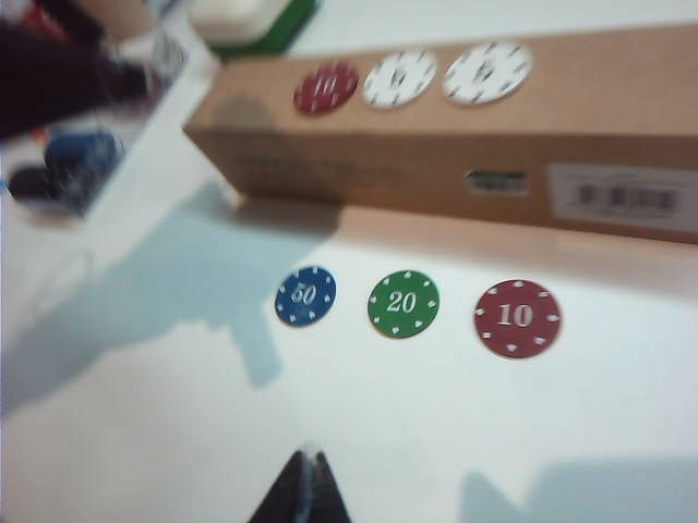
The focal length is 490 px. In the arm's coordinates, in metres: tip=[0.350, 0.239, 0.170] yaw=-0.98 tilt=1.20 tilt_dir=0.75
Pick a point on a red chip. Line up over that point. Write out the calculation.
Red chip: at (517, 313)
Going straight down, the gripper lands: below the image
Gap right in the image ≈ 0.039 m
Gap up in the image ≈ 0.090 m
Image right, in the arm's axes = (cos(yaw), sin(yaw)) = (cos(-0.98), sin(-0.98)) = (0.557, -0.830)
Image up, in the arm's axes = (-sin(yaw), cos(yaw)) = (0.830, 0.557)
Move = gap right * image right + gap up * image up = 0.039 * (0.557, -0.830) + 0.090 * (0.830, 0.557) = (0.096, 0.018) m
New position = tip + move = (0.350, 0.239) + (0.096, 0.018) = (0.446, 0.257) m
Length of the move = sqrt(0.096^2 + 0.018^2) = 0.098 m
Lined up before the move (within 0.02 m)? 0.098 >= 0.02, so no
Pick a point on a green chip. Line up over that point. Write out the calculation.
Green chip: at (404, 302)
Going straight down, the gripper lands: below the image
Gap right in the image ≈ -0.015 m
Gap up in the image ≈ 0.107 m
Image right, in the arm's axes = (cos(yaw), sin(yaw)) = (cos(-0.98), sin(-0.98)) = (0.557, -0.830)
Image up, in the arm's axes = (-sin(yaw), cos(yaw)) = (0.830, 0.557)
Move = gap right * image right + gap up * image up = -0.015 * (0.557, -0.830) + 0.107 * (0.830, 0.557) = (0.080, 0.072) m
New position = tip + move = (0.350, 0.239) + (0.080, 0.072) = (0.430, 0.311) m
Length of the move = sqrt(0.080^2 + 0.072^2) = 0.108 m
Lined up before the move (within 0.02 m)? 0.108 >= 0.02, so no
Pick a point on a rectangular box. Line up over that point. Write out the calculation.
Rectangular box: at (590, 149)
Going straight down, the gripper lands: below the image
Gap right in the image ≈ 0.079 m
Gap up in the image ≈ 0.125 m
Image right, in the arm's axes = (cos(yaw), sin(yaw)) = (cos(-0.98), sin(-0.98)) = (0.557, -0.830)
Image up, in the arm's axes = (-sin(yaw), cos(yaw)) = (0.830, 0.557)
Move = gap right * image right + gap up * image up = 0.079 * (0.557, -0.830) + 0.125 * (0.830, 0.557) = (0.148, 0.004) m
New position = tip + move = (0.350, 0.239) + (0.148, 0.004) = (0.498, 0.243) m
Length of the move = sqrt(0.148^2 + 0.004^2) = 0.148 m
Lined up before the move (within 0.02 m)? 0.148 >= 0.02, so no
